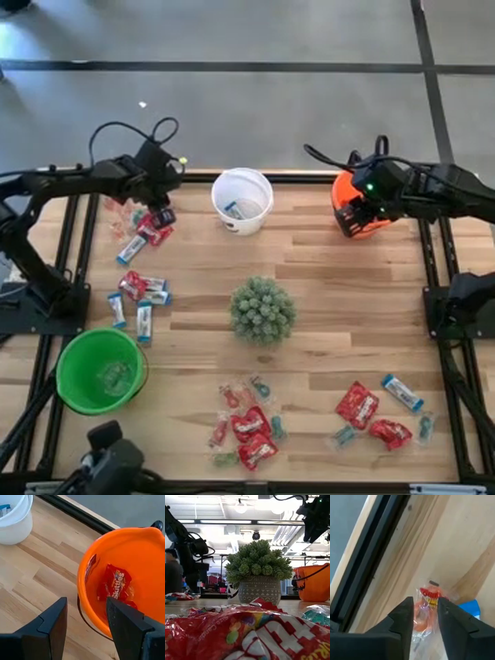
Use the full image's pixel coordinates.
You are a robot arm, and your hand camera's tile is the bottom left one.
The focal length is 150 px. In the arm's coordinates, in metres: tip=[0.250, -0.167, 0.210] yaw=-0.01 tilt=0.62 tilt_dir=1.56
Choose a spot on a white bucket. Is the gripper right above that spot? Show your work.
White bucket: pixel (8, 531)
Going straight down, the gripper lands at: (83, 608)
Offset right in the picture ≈ -0.137 m
Offset up in the picture ≈ 0.146 m
Picture right, in the arm's axes = (cos(yaw), sin(yaw)) = (cos(-0.01), sin(-0.01)) = (1.000, -0.010)
Picture up, in the arm's axes = (-sin(yaw), cos(yaw)) = (0.010, 1.000)
Move = offset right × picture right + offset up × picture up = -0.137 × (1.000, -0.010) + 0.146 × (0.010, 1.000) = (-0.136, 0.147) m
Target = tip + move = (0.250, -0.167) + (-0.136, 0.147) = (0.114, -0.020) m
Distance to move = √((-0.136)² + 0.147²) = 0.200 m
Lined up (within 0.02 m)? 0.200 ≥ 0.02, so no
